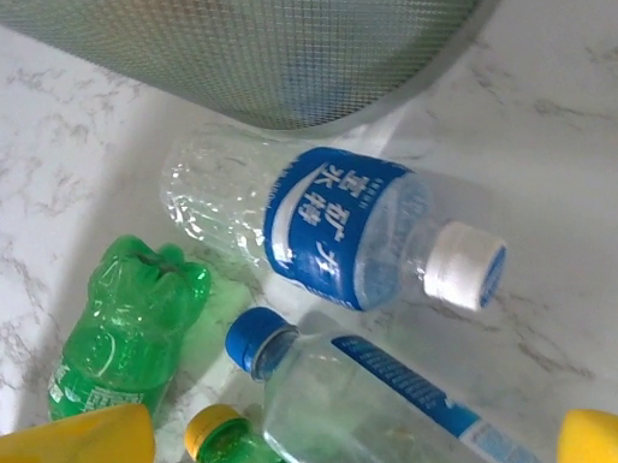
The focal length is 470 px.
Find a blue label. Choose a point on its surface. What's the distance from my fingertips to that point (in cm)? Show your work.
Where the fingertips would meet: pixel (356, 431), depth ~ 9.3 cm
Blue label: pixel (322, 200), depth ~ 17.7 cm
Forward = object depth - fingertip depth = 17.7 - 9.3 = 8.4 cm
Right of the fingertips ~ -1.2 cm
Down from the fingertips ~ -5.4 cm
Total distance = sqrt(forward**2 + right**2 + down**2) = sqrt(8.4**2 + (-1.2)**2 + (-5.4)**2) = 10.1 cm
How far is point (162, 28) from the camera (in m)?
0.152
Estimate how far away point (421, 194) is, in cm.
19.1
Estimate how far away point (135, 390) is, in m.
0.253
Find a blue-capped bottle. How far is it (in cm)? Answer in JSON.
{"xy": [403, 458], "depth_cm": 16.9}
